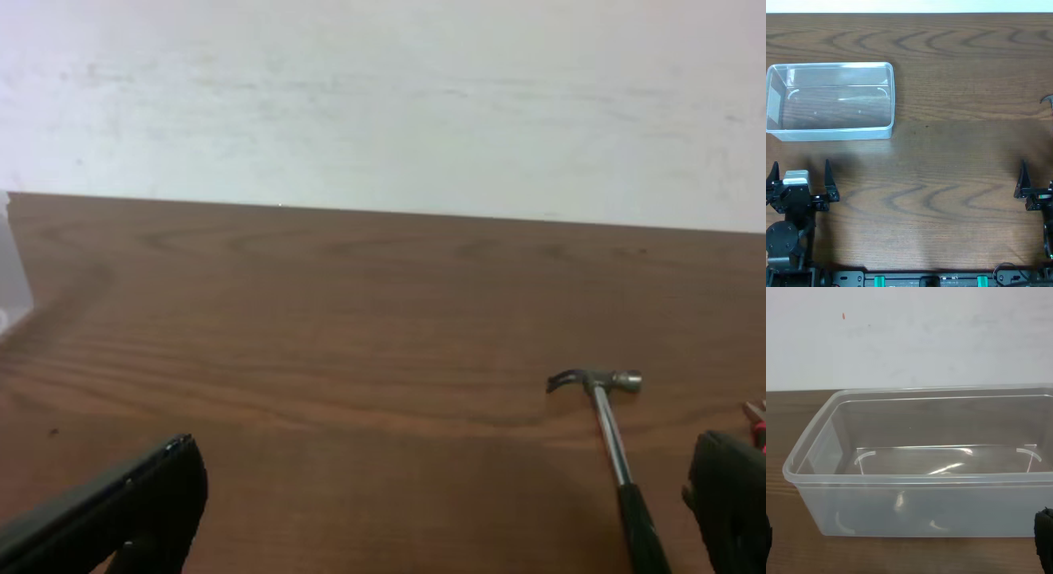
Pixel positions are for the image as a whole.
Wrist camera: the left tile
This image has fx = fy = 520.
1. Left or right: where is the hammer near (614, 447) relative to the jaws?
right
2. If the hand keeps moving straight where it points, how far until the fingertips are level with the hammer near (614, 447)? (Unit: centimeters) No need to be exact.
17 centimeters
